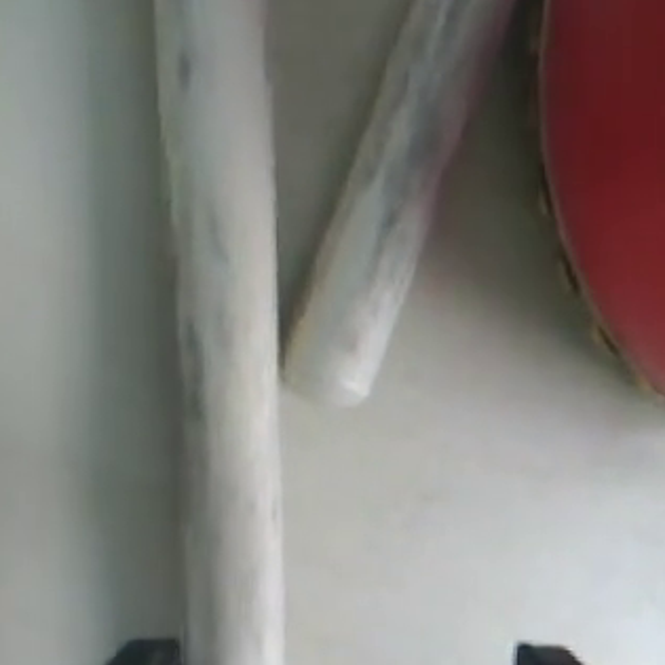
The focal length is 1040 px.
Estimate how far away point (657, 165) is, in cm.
12.7
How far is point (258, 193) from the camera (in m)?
0.139
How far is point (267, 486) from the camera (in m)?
0.150
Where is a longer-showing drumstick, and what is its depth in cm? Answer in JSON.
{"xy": [210, 22], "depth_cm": 13.4}
